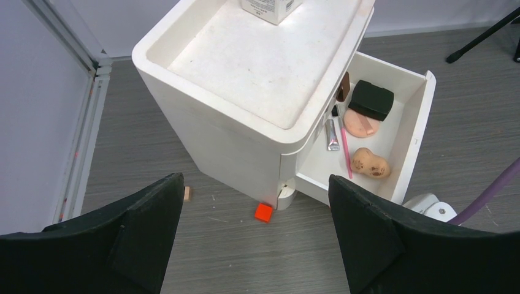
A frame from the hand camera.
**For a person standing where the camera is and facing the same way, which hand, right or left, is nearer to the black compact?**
Right.

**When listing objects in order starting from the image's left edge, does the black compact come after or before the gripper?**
After.

